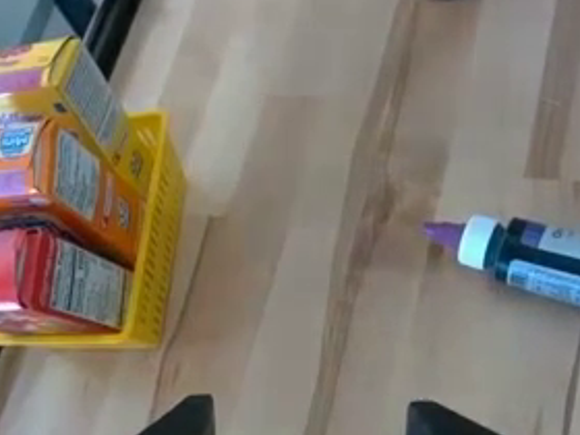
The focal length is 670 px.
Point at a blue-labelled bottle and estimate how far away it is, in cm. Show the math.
Location: (556, 262)
Edge pixels: (536, 292), (552, 228)
Span in pixels = sqrt((552 - 536)**2 + (292 - 228)**2) = 66 px
True span ~ 3.3 cm
Depth = focal length * true span / span in pixels = 670 * 3.3 / 66 = 33.5 cm
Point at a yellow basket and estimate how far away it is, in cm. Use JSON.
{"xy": [146, 309], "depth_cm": 39.4}
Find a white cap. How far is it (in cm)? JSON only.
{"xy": [477, 233], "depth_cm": 34.9}
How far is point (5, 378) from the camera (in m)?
0.46
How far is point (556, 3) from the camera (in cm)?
41.2
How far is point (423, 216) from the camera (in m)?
0.39
